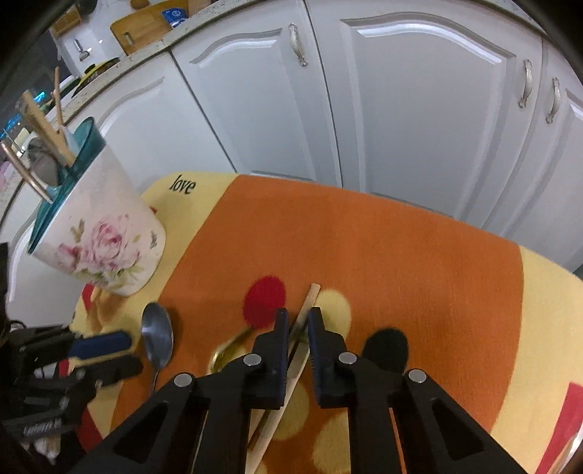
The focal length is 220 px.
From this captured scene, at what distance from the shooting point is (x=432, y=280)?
117mm

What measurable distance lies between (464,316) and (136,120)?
0.751m

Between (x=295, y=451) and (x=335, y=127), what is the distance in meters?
0.582

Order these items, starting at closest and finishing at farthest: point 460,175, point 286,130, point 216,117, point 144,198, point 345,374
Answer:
point 345,374 → point 144,198 → point 460,175 → point 286,130 → point 216,117

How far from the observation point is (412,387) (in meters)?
0.060

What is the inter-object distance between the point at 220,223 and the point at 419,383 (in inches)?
7.04

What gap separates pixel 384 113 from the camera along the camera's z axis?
374mm

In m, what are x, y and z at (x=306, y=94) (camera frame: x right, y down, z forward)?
(0.031, -0.381, 0.419)

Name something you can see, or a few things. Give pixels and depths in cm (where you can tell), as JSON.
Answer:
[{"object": "wooden cutting board", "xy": [140, 27]}, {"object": "speckled countertop", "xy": [153, 49]}, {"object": "desk", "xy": [400, 248], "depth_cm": 13.3}, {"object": "floral utensil holder", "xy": [98, 233]}]

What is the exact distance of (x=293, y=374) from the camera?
11.2cm

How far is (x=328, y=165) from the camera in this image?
0.605 metres

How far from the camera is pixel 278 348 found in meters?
0.090

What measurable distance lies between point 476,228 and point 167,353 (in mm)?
240

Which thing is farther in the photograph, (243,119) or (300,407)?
(243,119)

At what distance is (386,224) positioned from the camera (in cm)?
14.4

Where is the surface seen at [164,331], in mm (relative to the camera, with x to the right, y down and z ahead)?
(-92, 51, 135)

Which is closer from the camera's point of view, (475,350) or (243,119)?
(475,350)

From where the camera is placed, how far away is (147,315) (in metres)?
0.141
